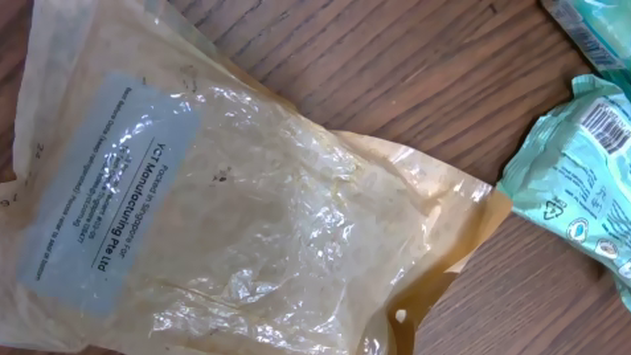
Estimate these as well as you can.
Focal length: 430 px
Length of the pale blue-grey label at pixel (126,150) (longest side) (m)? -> 0.078 meters.
